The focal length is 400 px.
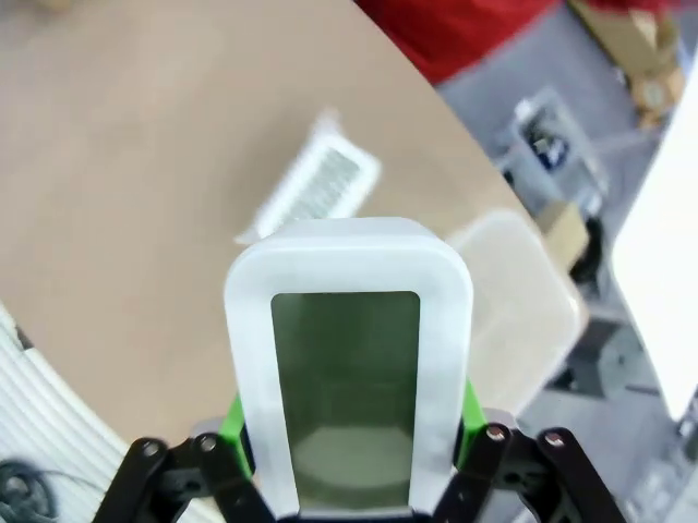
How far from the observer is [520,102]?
1.609 meters

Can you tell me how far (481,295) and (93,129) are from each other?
536 mm

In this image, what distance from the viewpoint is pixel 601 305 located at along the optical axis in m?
0.856

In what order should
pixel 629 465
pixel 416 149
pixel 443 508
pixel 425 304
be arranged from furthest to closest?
1. pixel 629 465
2. pixel 416 149
3. pixel 425 304
4. pixel 443 508

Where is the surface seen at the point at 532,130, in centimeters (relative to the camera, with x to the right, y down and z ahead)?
(81.3, -62.2, 155.7)

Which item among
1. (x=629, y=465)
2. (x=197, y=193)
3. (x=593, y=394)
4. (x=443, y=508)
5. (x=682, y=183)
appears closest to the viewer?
(x=443, y=508)

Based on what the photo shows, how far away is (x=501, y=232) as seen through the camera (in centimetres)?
41.0

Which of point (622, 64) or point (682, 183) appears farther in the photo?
point (622, 64)

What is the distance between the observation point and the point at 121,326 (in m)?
0.399

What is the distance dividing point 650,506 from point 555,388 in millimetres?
2219

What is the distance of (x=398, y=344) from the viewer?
0.106 meters

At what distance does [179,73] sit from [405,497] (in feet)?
1.557

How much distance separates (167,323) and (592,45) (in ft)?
8.354

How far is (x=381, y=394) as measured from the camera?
0.110 meters

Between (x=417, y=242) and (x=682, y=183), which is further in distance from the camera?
(x=682, y=183)

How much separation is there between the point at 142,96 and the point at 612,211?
7.084ft

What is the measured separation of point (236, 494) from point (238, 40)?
1.590 feet

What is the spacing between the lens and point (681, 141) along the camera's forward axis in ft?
2.156

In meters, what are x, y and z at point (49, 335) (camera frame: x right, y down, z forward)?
(-0.357, 0.077, 0.373)

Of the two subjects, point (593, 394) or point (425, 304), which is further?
point (593, 394)

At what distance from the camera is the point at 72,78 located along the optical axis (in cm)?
36.4

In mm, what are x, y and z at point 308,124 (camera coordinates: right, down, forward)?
(-48, -172, 445)

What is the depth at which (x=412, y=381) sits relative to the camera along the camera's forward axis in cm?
10.9
